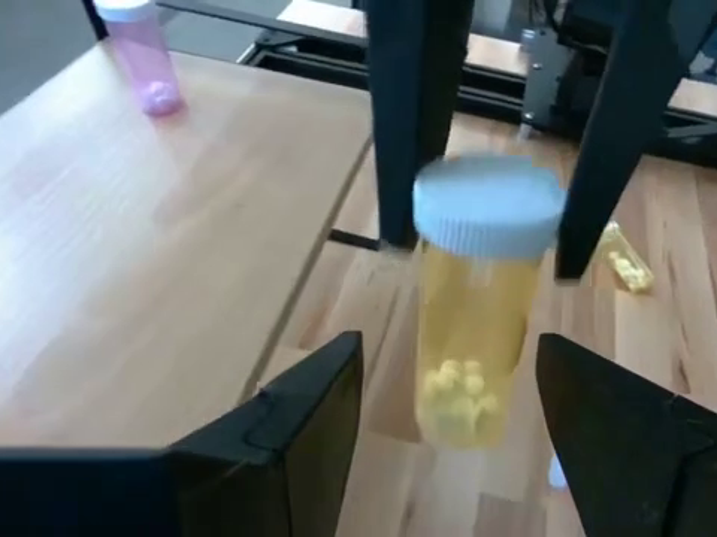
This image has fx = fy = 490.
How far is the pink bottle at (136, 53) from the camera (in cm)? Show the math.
Real size ≈ 2.4 cm
Endpoints: (121, 61), (163, 42)
Size in the image = √((163 − 121)² + (61 − 42)²) = 46 px
Distance = focal length × real size / size in the image = 490 × 2.4 / 46 = 25.6 cm
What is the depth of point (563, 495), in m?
0.311
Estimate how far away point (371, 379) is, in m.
0.349
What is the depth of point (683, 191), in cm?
50.4
